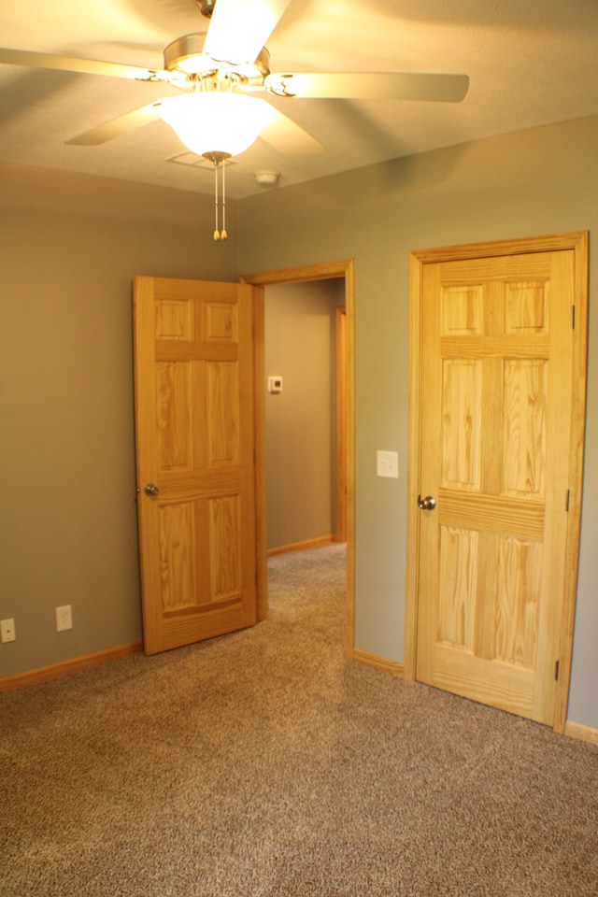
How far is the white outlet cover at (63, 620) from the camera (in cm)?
344.1
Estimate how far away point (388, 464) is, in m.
3.336
